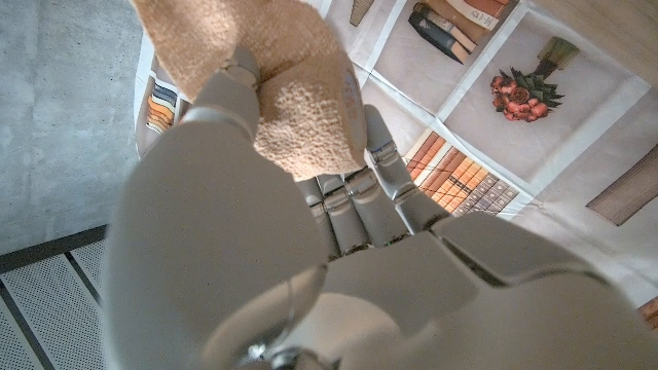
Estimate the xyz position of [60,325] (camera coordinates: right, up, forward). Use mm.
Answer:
(-1080, -507, 939)

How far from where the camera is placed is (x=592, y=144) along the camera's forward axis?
1.144 feet

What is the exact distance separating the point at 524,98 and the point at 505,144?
70 millimetres

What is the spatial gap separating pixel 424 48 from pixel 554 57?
0.188 m

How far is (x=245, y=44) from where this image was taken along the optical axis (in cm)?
11.0

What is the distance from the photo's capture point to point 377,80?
458 mm

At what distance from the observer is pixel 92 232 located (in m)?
1.212

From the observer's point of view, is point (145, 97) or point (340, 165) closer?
point (340, 165)

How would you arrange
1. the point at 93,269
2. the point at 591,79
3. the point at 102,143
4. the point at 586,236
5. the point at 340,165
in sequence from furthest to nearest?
the point at 93,269, the point at 102,143, the point at 586,236, the point at 591,79, the point at 340,165

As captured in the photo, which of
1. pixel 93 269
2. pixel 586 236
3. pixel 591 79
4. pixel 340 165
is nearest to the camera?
pixel 340 165

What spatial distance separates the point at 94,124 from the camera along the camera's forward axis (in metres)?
0.892

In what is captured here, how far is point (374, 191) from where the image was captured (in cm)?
13.3

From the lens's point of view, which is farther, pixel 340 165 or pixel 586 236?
pixel 586 236

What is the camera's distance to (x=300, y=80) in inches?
3.99

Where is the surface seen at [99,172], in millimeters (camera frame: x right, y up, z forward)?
(-1019, 76, 1038)

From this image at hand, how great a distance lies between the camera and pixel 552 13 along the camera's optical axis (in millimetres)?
332

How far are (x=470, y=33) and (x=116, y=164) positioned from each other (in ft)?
4.631

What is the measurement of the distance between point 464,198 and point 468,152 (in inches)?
3.11

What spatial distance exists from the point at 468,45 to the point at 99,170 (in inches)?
55.85

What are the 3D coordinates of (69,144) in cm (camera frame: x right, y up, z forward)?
(-96.8, 16.1, 87.1)

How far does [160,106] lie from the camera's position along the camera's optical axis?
772 mm

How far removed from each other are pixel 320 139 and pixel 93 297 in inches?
59.19

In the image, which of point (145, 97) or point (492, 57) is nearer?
point (492, 57)
